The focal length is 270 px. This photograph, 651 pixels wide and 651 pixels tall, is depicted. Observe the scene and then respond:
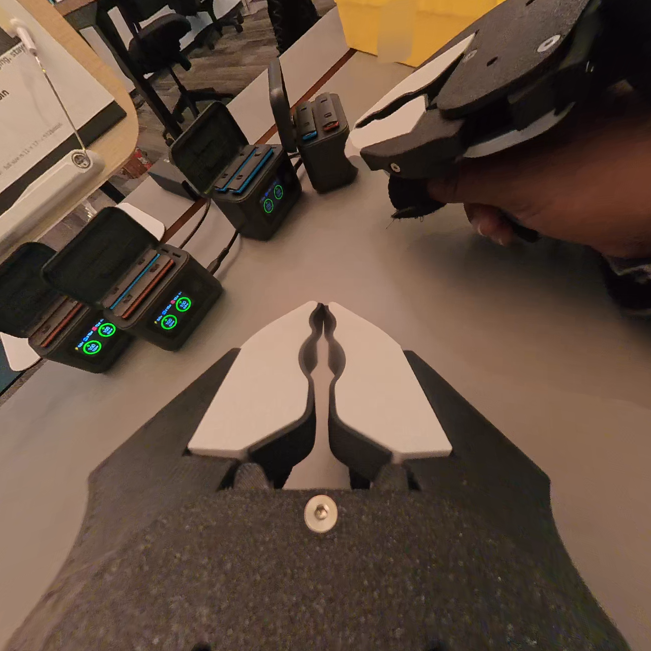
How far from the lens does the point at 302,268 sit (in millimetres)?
241

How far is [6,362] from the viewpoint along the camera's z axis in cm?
31.1

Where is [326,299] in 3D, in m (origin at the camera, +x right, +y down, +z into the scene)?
(0.001, -0.021, 0.218)

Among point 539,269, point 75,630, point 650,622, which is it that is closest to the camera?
point 75,630

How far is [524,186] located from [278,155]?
20.1 cm

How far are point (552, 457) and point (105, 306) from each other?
29.7 centimetres

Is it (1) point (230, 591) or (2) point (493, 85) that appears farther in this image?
(2) point (493, 85)

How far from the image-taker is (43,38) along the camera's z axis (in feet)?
0.682

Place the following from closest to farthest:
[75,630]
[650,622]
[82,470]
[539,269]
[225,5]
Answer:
[75,630], [650,622], [539,269], [82,470], [225,5]

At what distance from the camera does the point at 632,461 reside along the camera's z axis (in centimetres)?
12.3

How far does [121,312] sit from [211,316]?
0.218 ft

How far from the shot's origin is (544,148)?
11.1 centimetres

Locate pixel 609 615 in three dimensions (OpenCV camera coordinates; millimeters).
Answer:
(110, 112, 106)

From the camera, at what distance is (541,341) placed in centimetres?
15.7

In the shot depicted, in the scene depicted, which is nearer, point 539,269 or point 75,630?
point 75,630

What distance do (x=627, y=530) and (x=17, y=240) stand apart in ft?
1.360

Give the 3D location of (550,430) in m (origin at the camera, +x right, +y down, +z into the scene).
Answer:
(0.113, 0.052, 0.138)

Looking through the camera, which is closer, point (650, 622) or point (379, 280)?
point (650, 622)

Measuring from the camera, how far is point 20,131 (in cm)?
20.9

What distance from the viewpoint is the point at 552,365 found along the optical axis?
150 millimetres

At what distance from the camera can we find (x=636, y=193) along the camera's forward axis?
9.9 cm

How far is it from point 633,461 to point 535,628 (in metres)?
0.140

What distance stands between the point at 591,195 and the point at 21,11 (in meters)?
0.384
